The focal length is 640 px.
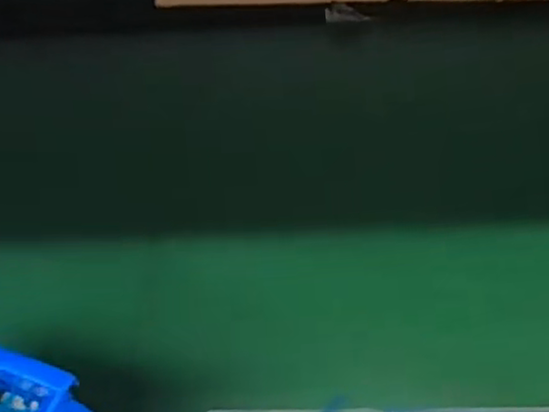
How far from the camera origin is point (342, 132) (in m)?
0.59

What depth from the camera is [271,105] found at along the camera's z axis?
57.1 cm

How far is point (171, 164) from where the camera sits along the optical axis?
1.769ft

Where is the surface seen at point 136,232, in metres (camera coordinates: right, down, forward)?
(-0.107, 0.021, 0.520)

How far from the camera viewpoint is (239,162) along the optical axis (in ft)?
1.86

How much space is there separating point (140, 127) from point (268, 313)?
0.22 metres

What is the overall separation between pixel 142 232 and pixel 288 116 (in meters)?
0.16

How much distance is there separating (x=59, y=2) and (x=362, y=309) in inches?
12.63

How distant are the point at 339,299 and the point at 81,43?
281 mm

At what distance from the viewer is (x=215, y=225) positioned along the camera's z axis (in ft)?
1.82

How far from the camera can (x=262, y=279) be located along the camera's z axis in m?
0.37

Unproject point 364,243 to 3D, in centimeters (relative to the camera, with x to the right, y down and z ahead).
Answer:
(5.6, 2.3, 38.9)

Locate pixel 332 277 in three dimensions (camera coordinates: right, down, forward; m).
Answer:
(0.036, 0.043, 0.383)

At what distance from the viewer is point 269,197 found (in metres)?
0.58

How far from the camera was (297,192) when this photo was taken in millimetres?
588

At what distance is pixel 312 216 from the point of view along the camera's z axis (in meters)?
0.59

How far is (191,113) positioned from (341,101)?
14.3 centimetres
